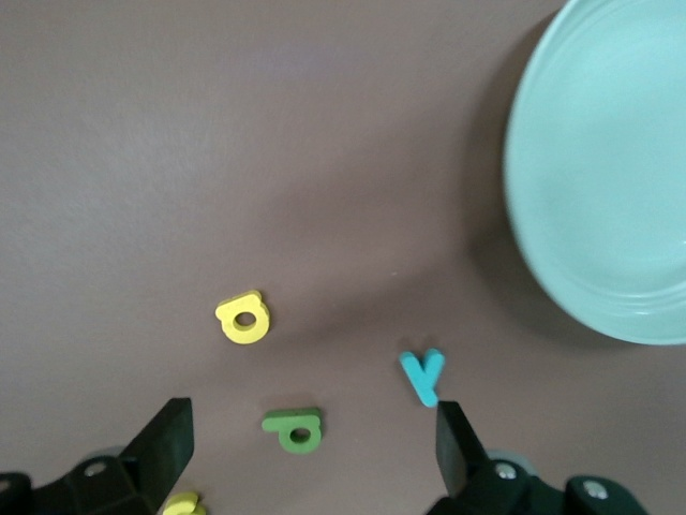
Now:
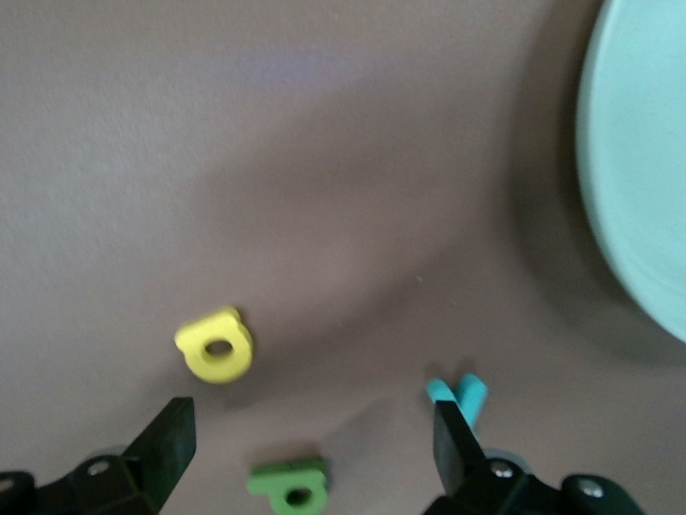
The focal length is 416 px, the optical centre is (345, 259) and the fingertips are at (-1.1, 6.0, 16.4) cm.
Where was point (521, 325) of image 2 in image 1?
[471, 312]
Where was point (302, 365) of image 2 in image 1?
[306, 335]
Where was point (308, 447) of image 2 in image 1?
[308, 398]
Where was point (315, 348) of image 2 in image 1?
[316, 322]
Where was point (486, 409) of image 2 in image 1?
[443, 374]
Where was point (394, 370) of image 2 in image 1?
[375, 342]
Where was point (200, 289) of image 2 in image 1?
[235, 276]
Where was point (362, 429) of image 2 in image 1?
[350, 387]
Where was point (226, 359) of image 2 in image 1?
[251, 327]
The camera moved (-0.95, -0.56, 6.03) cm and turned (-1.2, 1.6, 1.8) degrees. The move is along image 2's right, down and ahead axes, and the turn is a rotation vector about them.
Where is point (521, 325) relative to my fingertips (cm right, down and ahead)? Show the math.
In image 1: (471, 312)
Lens distortion: small
With the camera's turn undone = (471, 312) rotated by (1.2, -1.6, -1.8) degrees = (460, 299)
Parallax in x = 460 - 521 = -61 px
Pixels from centre = 460 - 345 = 115 px
Depth = (focal length * move right - pixels from centre * move ahead) / parallax = (416 * (-0.95) - 115 * 6.03) / (-61) = (-395.2 - 693.45) / (-61) = -1088.65 / (-61) = 17.8 cm
Right of the camera = (x - centre x) * depth / focal length = (521 - 345) * 17.8 / 416 = 7.5 cm
Down from the camera = (y - centre y) * depth / focal length = (325 - 259) * 17.8 / 416 = 2.8 cm
Offset = (right, down, depth) - fingertips = (7.5, 2.8, 17.8) - (-1.1, 6.0, 16.4) = (8.6, -3.2, 1.4) cm
Is that point where the fingertips would close? no
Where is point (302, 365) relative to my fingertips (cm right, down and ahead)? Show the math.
In image 1: (306, 335)
Lens distortion: small
With the camera's turn undone = (306, 335) rotated by (1.2, -1.6, -1.8) degrees = (297, 328)
Parallax in y = 328 - 365 = -37 px
Pixels from centre = 328 - 259 = 69 px
Depth = (focal length * move down - pixels from centre * move ahead) / parallax = (416 * (-0.56) - 69 * 6.03) / (-37) = (-232.96 - 416.07) / (-37) = -649.03 / (-37) = 17.5 cm
Right of the camera = (x - centre x) * depth / focal length = (302 - 345) * 17.5 / 416 = -1.8 cm
Down from the camera = (y - centre y) * depth / focal length = (365 - 259) * 17.5 / 416 = 4.5 cm
Offset = (right, down, depth) - fingertips = (-1.8, 4.5, 17.5) - (-1.1, 6.0, 16.4) = (-0.7, -1.5, 1.1) cm
Is that point where the fingertips would close? maybe
